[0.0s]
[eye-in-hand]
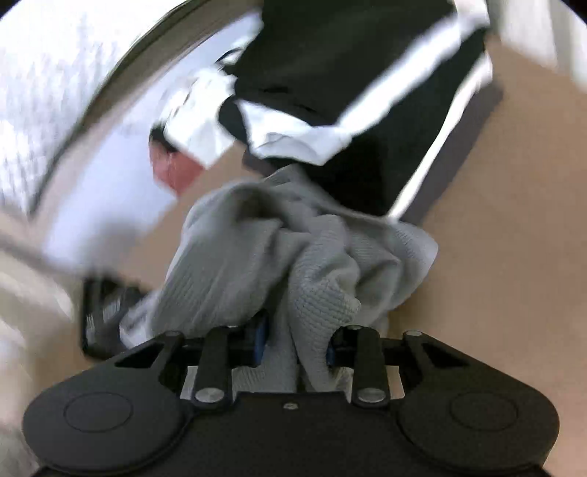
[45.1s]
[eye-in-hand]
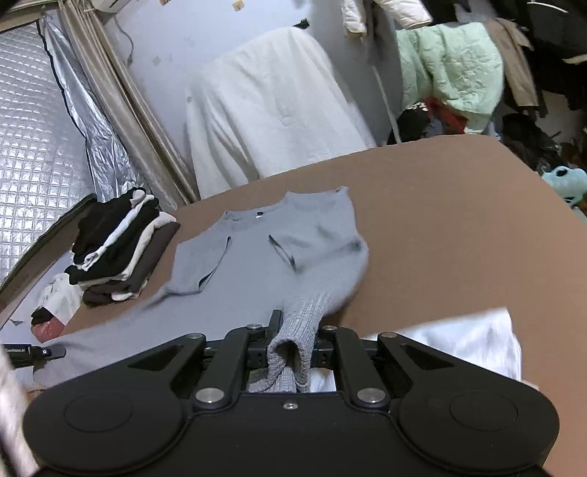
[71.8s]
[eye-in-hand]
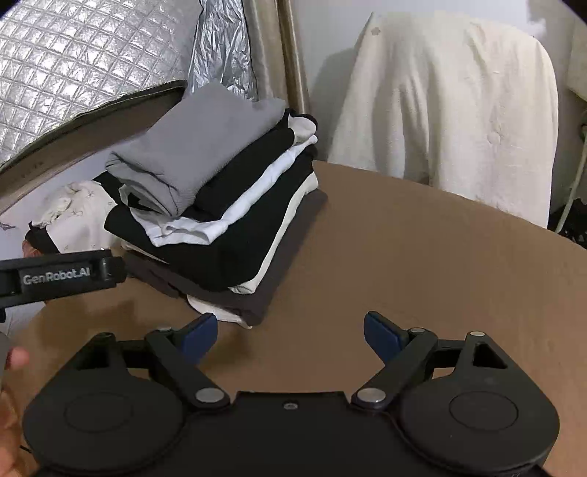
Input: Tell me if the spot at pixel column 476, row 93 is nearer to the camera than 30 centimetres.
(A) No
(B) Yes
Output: (A) No
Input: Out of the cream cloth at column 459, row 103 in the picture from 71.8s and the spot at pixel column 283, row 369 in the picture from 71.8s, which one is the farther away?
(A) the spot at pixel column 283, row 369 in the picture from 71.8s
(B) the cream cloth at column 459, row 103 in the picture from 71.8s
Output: (B) the cream cloth at column 459, row 103 in the picture from 71.8s
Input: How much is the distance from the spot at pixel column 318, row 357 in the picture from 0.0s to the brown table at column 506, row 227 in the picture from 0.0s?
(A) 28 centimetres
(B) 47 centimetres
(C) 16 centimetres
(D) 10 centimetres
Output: (A) 28 centimetres
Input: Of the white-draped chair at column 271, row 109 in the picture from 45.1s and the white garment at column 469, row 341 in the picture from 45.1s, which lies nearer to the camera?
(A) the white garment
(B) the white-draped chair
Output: (A) the white garment
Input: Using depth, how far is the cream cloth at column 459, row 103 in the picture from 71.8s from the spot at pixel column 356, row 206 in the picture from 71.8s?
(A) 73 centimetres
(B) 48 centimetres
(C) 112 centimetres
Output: (B) 48 centimetres
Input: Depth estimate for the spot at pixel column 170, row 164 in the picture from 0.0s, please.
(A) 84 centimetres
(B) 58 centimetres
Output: (B) 58 centimetres
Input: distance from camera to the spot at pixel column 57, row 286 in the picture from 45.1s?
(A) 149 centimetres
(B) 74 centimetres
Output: (B) 74 centimetres
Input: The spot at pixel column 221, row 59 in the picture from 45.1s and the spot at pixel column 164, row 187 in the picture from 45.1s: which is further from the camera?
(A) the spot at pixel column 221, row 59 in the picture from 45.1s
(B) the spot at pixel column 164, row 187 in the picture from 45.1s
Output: (B) the spot at pixel column 164, row 187 in the picture from 45.1s
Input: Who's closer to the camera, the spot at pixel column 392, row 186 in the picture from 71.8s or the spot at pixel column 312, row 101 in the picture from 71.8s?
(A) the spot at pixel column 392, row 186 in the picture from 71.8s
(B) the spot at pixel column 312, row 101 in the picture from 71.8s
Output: (A) the spot at pixel column 392, row 186 in the picture from 71.8s
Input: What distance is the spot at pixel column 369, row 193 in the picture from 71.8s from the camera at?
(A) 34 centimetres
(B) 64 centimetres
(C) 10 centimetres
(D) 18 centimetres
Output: (B) 64 centimetres
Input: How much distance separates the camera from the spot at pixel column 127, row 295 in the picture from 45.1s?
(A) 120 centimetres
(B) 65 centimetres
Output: (B) 65 centimetres
